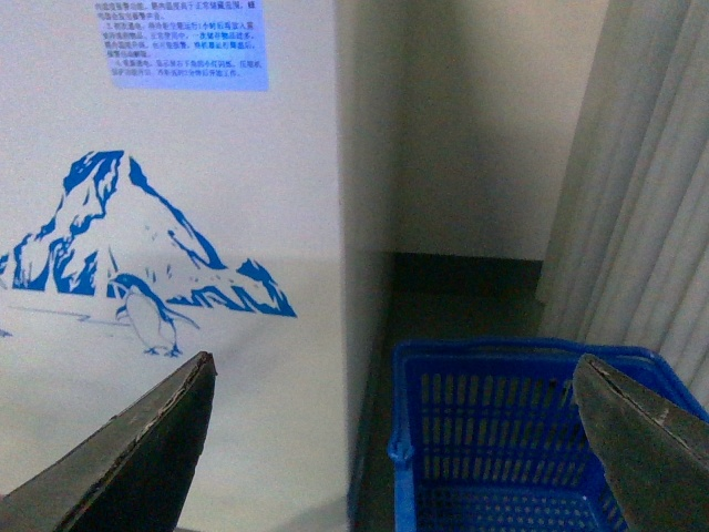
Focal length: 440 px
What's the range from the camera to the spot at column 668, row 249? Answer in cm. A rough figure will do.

50 cm

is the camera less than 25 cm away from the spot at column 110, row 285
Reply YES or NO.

NO

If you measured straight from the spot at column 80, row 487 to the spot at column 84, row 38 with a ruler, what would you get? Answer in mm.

271 mm

